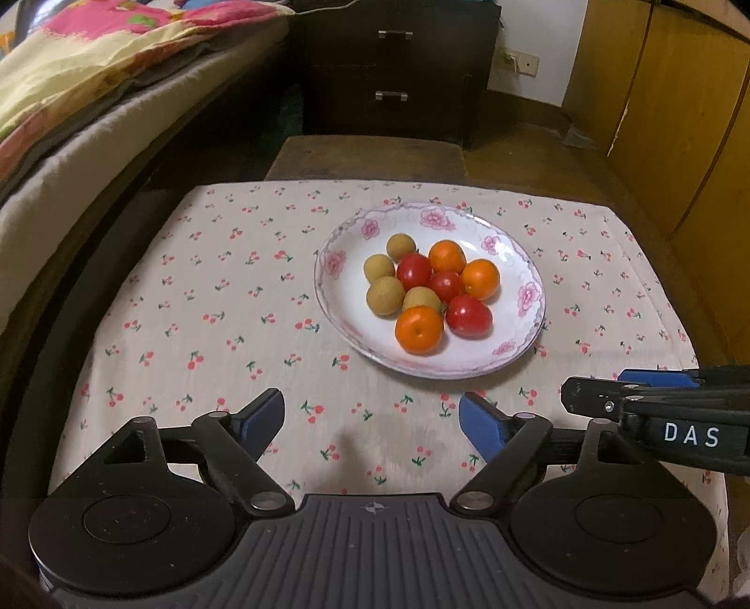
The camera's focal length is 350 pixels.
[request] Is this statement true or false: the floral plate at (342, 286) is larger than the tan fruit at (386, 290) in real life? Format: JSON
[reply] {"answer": "true"}
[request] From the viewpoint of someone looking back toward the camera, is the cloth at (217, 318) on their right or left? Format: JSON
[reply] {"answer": "right"}
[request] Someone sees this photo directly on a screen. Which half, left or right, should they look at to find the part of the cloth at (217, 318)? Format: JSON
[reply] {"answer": "left"}
